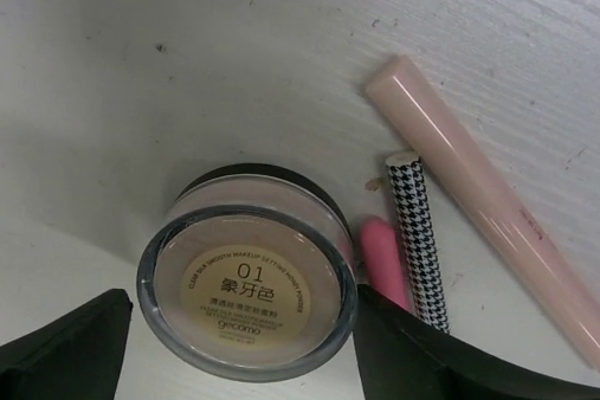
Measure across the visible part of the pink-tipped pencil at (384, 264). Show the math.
Actual span ≈ 1.1 cm
Endpoints: (366, 269), (401, 261)
Span in pixels = sqrt((401 - 366)^2 + (269 - 261)^2) = 36 px
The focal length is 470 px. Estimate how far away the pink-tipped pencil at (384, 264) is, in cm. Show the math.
Distance = focal length * actual span / span in pixels = 470 * 1.1 / 36 = 14.4 cm
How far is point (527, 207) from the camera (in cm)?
13.2
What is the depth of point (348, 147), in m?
0.130
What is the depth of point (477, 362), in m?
0.083
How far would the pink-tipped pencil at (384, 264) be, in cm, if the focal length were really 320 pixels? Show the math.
Distance = focal length * actual span / span in pixels = 320 * 1.1 / 36 = 9.8 cm
